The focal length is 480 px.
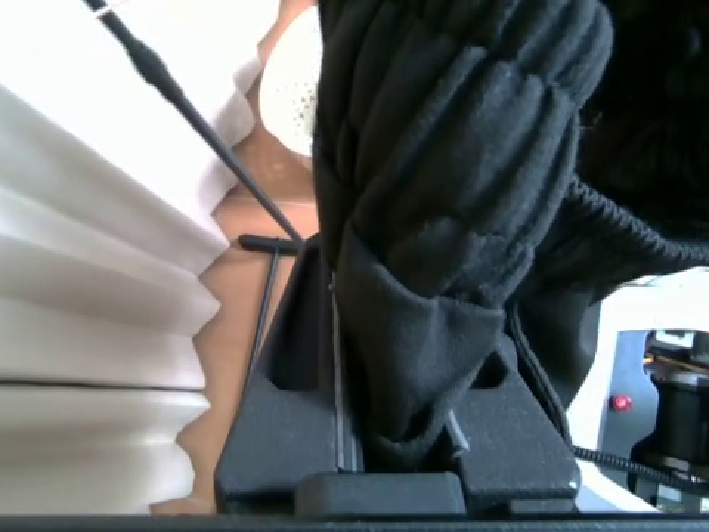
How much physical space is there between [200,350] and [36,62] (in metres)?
0.82

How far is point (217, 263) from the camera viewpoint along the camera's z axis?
1402 mm

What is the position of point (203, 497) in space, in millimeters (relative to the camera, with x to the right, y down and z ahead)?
(-391, 596, 1218)

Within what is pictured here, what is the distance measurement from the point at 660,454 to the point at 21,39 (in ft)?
4.22

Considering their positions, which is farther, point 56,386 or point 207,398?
point 207,398

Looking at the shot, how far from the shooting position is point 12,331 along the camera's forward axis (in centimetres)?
75.2

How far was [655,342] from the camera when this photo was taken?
3.256 ft

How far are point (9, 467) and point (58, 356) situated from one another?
0.19 meters

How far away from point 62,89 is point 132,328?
1.746ft

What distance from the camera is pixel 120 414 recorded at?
99.3 cm

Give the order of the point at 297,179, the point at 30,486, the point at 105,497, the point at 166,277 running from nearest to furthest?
1. the point at 30,486
2. the point at 105,497
3. the point at 166,277
4. the point at 297,179

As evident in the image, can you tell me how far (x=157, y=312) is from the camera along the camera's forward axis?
1139mm

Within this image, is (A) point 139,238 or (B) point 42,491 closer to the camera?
(B) point 42,491

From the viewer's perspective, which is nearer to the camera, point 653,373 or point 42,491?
point 42,491

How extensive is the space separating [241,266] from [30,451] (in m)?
0.70

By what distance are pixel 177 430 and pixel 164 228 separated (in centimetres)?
55.6

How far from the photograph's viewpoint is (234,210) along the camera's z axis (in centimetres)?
144.0

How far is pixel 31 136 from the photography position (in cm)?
72.9

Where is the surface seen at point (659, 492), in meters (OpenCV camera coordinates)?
(0.531, 0.396, 0.860)

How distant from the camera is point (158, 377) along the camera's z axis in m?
1.12

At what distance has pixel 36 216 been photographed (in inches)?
31.02

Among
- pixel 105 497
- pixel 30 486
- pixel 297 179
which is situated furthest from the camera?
pixel 297 179

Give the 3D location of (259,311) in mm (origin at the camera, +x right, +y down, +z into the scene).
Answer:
(-267, 125, 1336)
